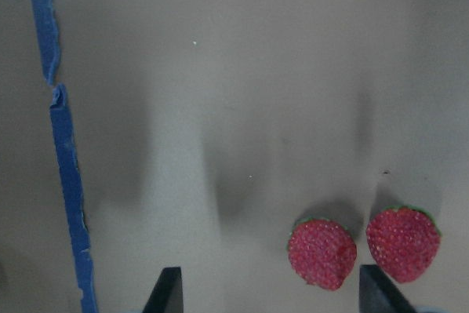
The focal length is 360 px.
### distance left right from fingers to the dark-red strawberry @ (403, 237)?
Right 5.9 cm

